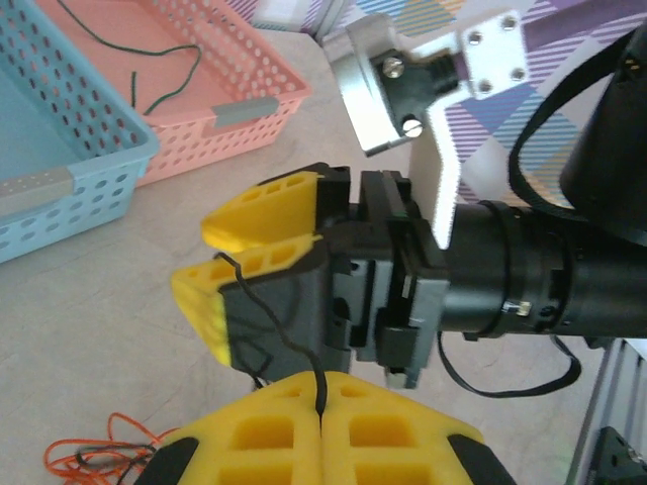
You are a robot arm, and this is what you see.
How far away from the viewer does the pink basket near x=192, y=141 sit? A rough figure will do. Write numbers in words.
three hundred thirty-seven millimetres
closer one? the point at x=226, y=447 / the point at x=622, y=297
the point at x=226, y=447
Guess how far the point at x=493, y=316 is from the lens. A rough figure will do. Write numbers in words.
one hundred fifty-four millimetres
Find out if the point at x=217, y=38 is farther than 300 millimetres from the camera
yes
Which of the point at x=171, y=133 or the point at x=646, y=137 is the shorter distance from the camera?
the point at x=646, y=137
